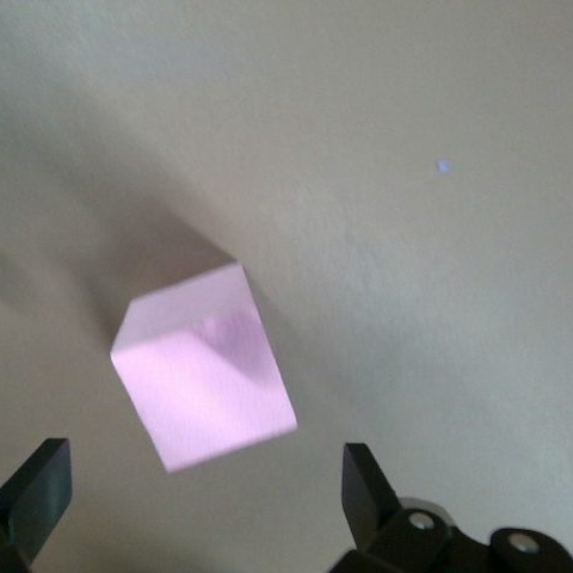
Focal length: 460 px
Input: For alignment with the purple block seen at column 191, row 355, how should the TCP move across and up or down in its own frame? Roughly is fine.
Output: 0.01 m to the left, 0.04 m up
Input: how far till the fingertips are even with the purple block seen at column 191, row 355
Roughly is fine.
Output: 0.02 m
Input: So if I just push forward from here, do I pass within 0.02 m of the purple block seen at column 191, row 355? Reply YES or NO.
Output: NO
